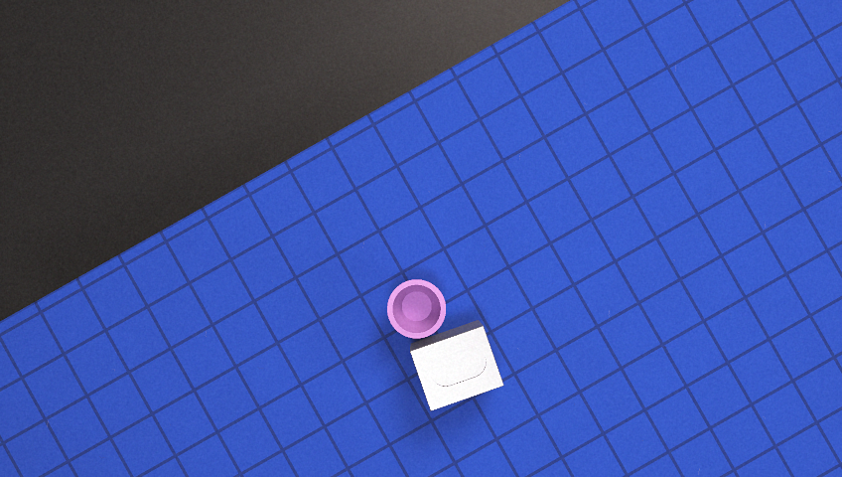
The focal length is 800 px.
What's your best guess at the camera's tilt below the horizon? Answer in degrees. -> 89
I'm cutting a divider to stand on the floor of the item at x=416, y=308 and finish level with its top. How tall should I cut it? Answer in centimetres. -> 3.4
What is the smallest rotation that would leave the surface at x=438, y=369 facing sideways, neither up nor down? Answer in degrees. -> 90
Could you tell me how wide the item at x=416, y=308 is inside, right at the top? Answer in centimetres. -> 3.9
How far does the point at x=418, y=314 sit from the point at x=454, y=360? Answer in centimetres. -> 6.5
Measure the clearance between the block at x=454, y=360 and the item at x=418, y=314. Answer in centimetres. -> 0.5
